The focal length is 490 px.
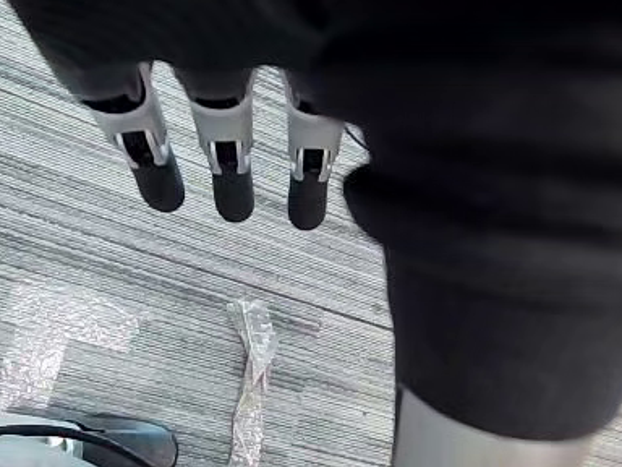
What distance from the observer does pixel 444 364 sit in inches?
2.32

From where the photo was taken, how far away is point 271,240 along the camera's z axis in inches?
24.78

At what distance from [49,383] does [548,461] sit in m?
0.577

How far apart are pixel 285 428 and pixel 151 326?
205 mm

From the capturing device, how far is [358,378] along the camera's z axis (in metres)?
0.615

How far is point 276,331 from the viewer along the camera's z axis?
1.979ft

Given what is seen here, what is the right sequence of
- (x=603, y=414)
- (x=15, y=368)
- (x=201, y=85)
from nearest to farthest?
(x=603, y=414), (x=201, y=85), (x=15, y=368)

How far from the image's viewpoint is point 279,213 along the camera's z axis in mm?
641

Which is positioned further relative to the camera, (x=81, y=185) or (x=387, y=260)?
(x=81, y=185)

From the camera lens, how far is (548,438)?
0.060 m

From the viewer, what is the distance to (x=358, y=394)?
61.0 centimetres

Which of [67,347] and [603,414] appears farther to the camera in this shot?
[67,347]

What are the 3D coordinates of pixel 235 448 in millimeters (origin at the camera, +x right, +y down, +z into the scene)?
(-91, 257, 556)

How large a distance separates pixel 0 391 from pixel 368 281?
44.8 centimetres

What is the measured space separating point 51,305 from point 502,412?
0.582 m

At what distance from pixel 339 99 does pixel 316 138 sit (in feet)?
0.345

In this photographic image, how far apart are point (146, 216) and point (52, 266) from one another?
0.391 ft

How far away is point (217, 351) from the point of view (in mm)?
578

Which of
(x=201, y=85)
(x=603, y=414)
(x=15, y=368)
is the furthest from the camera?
(x=15, y=368)

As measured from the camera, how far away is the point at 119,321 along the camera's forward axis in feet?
1.828

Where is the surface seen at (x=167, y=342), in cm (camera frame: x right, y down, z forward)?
(-17.1, 13.0, 56.6)

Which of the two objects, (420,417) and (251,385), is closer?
(420,417)

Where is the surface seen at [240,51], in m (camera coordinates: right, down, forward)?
(-0.010, -0.024, 0.071)
